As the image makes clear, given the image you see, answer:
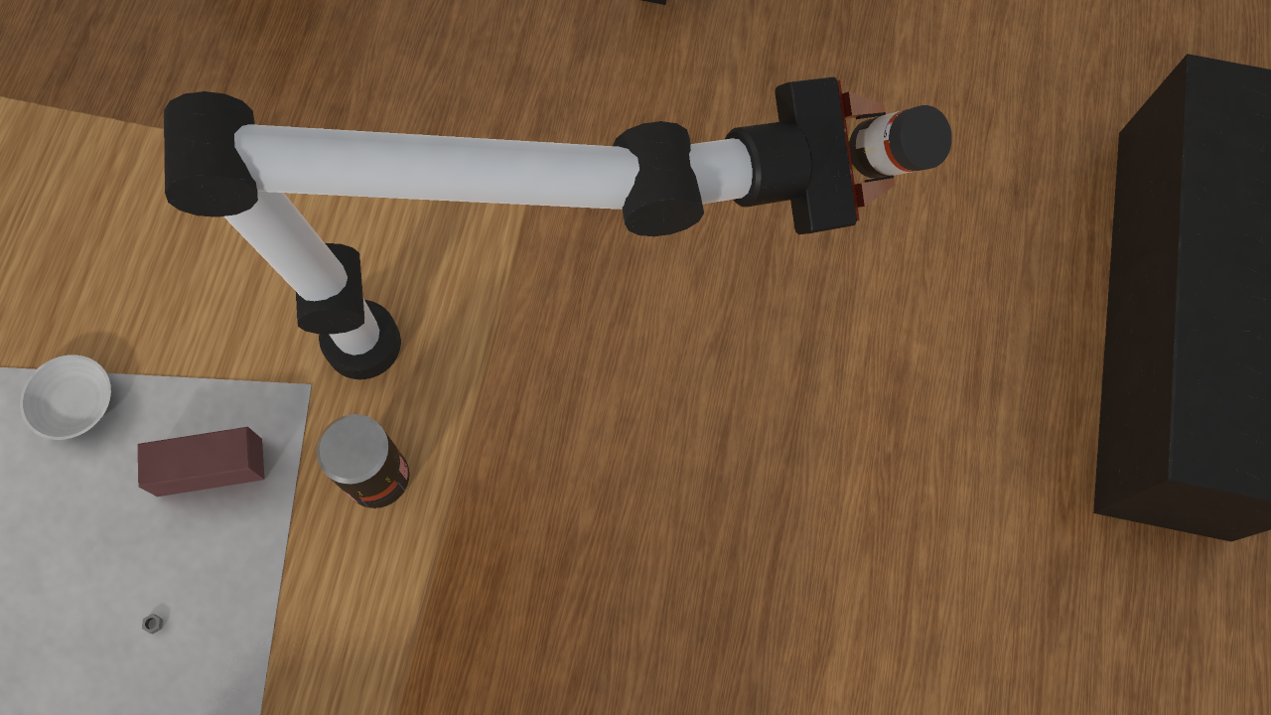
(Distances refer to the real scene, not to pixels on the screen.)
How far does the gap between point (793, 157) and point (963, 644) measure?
4.511 feet

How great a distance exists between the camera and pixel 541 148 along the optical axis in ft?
2.62

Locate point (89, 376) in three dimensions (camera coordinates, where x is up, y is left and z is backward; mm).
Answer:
(-20, 568, -1128)

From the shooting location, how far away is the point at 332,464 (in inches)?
38.90

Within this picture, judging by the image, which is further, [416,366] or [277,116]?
[277,116]

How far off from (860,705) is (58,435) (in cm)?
137.9

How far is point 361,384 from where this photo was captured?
3.743ft

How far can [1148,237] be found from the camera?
203.3 cm

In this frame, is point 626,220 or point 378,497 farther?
point 378,497

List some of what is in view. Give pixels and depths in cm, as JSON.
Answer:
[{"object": "block", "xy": [200, 462], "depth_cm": 105.7}, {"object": "bottle", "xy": [901, 142], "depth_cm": 85.4}]

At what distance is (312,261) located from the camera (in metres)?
0.91

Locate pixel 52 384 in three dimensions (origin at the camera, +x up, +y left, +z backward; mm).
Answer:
(-28, 605, -1124)

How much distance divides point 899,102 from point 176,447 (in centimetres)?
172.8

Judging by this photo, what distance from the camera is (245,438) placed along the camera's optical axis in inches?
41.97

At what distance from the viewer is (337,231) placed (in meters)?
1.20

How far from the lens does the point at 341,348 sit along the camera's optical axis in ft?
3.62

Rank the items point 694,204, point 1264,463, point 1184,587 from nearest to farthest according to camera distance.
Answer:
point 694,204, point 1264,463, point 1184,587

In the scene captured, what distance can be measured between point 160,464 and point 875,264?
59.19 inches
